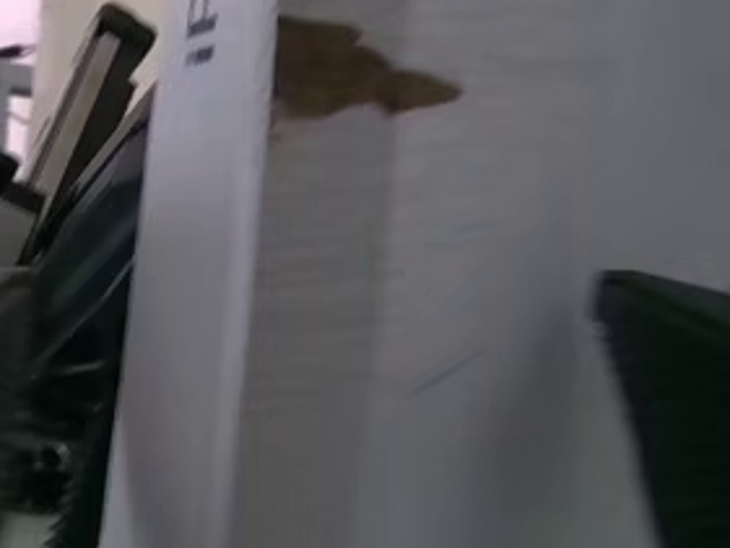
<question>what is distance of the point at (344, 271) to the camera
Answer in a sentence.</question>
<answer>The point at (344, 271) sits 4.0 in from the camera.</answer>
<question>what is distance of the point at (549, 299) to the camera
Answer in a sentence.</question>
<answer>The point at (549, 299) sits 4.2 in from the camera.</answer>
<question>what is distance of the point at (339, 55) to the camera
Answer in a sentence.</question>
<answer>The point at (339, 55) sits 3.8 in from the camera.</answer>
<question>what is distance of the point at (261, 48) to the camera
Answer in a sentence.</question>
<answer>The point at (261, 48) sits 3.6 in from the camera.</answer>
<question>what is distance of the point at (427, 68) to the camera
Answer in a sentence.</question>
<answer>The point at (427, 68) sits 4.0 in from the camera.</answer>
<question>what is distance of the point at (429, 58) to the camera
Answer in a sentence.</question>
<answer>The point at (429, 58) sits 4.0 in from the camera.</answer>
